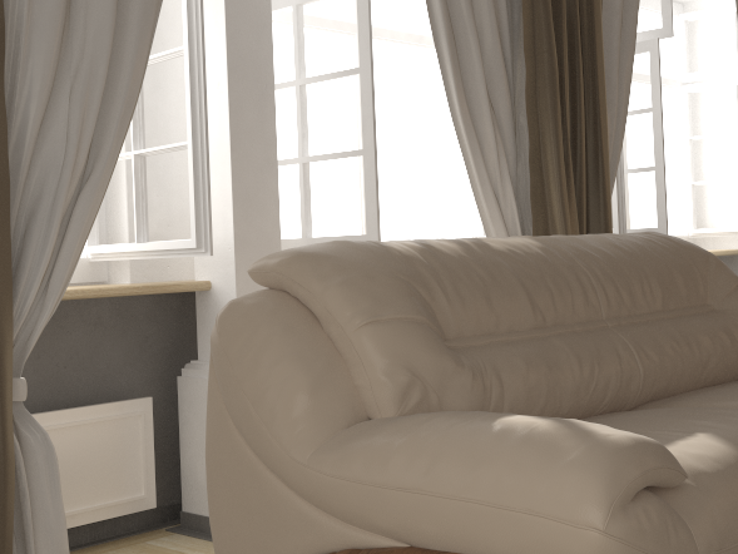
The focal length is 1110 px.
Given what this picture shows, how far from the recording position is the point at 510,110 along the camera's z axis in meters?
3.92

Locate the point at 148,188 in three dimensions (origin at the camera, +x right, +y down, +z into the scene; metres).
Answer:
(-0.73, -0.29, 3.65)

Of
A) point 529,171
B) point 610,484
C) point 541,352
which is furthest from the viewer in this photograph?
point 529,171

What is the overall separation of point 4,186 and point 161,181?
1.30 metres

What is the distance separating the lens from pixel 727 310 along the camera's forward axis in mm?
3356

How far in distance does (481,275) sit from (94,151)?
99 cm

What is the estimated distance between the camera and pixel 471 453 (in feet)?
6.27

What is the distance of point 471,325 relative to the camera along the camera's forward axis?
97.8 inches

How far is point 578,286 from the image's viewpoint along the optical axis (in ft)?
9.30

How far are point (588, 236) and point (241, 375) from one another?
1.34 meters

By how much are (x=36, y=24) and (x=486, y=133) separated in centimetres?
174

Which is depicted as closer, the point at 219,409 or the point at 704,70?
the point at 219,409

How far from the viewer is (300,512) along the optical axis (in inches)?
85.5

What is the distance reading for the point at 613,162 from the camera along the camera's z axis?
4.47 metres

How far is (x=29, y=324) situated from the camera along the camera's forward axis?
8.45 ft

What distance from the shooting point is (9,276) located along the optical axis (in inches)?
95.0

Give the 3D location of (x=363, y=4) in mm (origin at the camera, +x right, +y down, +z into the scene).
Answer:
(-16, -894, 3614)

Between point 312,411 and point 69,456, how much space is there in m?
1.37

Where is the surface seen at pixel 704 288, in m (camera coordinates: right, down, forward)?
(1.00, 0.03, 3.35)

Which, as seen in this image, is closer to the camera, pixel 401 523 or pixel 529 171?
pixel 401 523

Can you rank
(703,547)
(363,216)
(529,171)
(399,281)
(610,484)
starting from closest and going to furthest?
(610,484)
(703,547)
(399,281)
(529,171)
(363,216)

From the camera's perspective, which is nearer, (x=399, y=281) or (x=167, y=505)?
(x=399, y=281)

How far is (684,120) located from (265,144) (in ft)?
12.6
